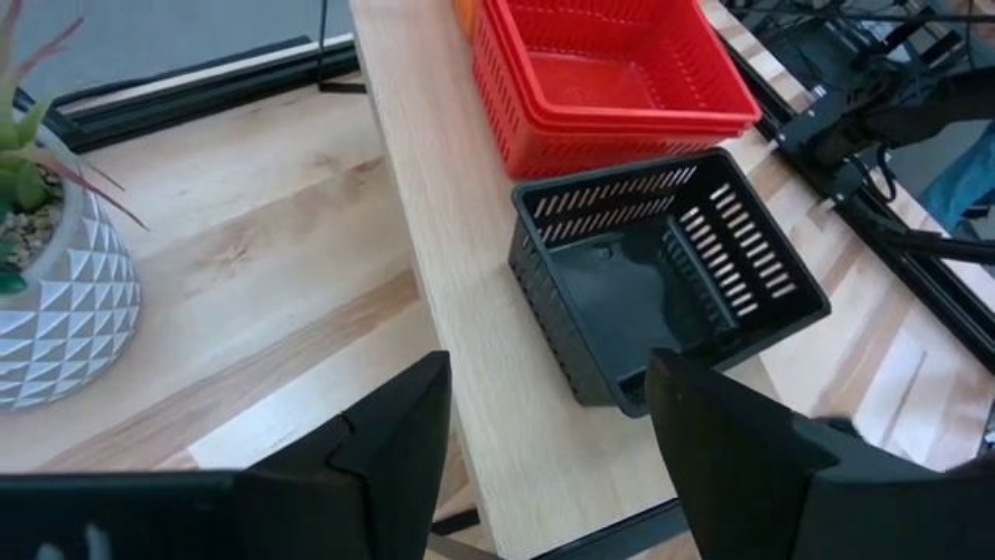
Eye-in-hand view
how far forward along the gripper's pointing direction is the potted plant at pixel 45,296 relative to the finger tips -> Around 0.112 metres
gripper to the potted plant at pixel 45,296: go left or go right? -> Left
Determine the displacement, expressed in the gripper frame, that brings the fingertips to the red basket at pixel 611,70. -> 0.068 metres right / 0.077 metres up / 0.299 metres forward
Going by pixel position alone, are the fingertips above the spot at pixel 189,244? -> No
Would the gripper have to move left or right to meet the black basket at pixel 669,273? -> Right
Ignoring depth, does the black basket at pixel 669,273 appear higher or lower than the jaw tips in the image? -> Higher
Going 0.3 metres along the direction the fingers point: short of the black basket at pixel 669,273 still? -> No
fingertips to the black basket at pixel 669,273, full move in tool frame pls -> 0.093 metres right / 0.044 metres down / 0.201 metres forward
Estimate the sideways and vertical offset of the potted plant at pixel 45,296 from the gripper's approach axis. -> 0.217 metres left / 0.026 metres down
